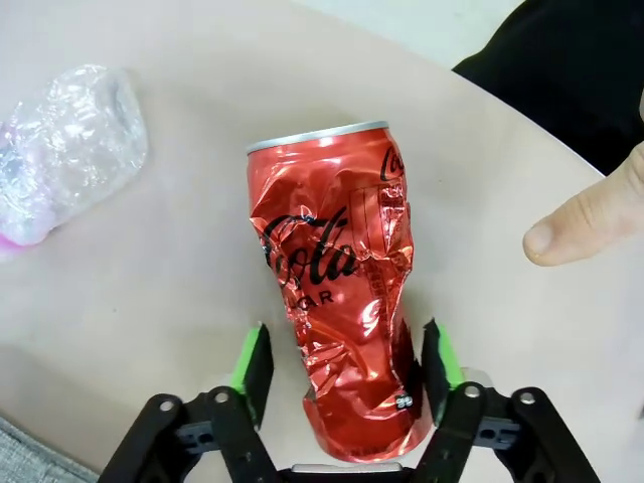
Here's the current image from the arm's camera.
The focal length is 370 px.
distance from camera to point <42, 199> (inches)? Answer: 5.0 inches
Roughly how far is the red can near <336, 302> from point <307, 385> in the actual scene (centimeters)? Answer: 7.1 centimeters
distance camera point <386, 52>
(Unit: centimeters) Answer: 14.2 centimeters
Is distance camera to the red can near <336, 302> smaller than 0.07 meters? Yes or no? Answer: No
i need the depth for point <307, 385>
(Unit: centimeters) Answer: 16.4 centimeters
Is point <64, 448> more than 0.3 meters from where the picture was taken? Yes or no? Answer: No
